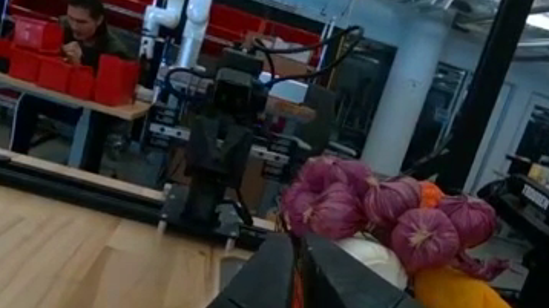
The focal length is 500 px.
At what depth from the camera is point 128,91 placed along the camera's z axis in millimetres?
2259

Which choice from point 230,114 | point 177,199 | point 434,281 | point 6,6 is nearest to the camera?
point 434,281

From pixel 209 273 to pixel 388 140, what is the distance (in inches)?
203.87

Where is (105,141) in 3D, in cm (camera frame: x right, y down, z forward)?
(-93.3, -6.7, 270.6)

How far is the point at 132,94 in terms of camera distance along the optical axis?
2.33m

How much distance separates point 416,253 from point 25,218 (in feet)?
1.67

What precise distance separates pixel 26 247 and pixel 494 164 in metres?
5.83

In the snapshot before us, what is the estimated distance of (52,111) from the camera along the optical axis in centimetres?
264.5

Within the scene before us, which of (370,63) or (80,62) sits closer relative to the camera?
(80,62)

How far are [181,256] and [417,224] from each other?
1.276 feet

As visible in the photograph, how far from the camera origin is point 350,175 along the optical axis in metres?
0.46

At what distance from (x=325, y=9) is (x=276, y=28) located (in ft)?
4.17

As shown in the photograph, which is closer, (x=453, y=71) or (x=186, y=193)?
(x=186, y=193)

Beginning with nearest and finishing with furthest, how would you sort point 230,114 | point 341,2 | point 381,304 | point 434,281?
point 381,304, point 434,281, point 230,114, point 341,2

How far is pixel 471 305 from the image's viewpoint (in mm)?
413

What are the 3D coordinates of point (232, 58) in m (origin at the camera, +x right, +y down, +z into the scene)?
(-0.055, -0.123, 0.649)

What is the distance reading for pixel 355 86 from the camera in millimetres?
5584

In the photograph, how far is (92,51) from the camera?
7.356 feet

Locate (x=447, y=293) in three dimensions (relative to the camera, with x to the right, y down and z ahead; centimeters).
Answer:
(14.5, 11.8, 41.7)

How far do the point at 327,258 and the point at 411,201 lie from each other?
0.33 metres

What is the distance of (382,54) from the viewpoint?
219.74 inches

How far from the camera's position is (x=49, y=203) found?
721mm

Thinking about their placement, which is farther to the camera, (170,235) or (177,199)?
(177,199)
